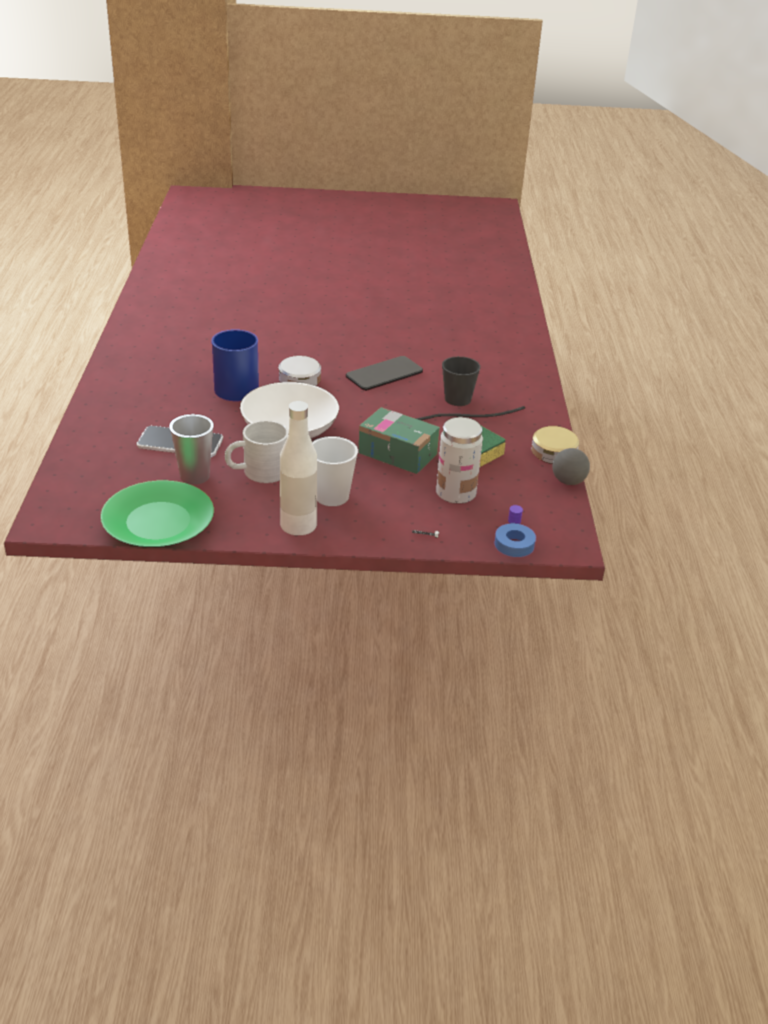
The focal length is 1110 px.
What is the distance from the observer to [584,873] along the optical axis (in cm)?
205.1

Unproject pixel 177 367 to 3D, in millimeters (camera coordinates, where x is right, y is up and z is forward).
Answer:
(-424, 297, 2278)

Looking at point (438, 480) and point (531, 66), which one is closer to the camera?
point (438, 480)

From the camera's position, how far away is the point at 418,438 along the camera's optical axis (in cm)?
198.8

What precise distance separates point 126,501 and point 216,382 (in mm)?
396

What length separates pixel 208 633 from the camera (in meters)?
2.53

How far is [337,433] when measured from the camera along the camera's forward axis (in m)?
2.10

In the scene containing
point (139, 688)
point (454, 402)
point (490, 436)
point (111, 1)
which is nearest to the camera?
point (490, 436)

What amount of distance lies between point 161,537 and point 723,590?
1519 mm

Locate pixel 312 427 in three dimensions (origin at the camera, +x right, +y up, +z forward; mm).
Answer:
(-136, 160, 2107)

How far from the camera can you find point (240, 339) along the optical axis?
7.202ft

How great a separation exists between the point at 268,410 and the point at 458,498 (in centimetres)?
44.7

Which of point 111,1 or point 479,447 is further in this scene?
point 111,1

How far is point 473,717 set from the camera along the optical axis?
235.4cm

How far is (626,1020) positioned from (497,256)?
5.852ft

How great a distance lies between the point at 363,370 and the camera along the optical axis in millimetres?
2287

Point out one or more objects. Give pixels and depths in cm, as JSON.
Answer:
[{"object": "can", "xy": [552, 442], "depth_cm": 204.6}, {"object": "bottle", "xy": [298, 475], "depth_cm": 177.2}]

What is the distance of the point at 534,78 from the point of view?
2952 millimetres
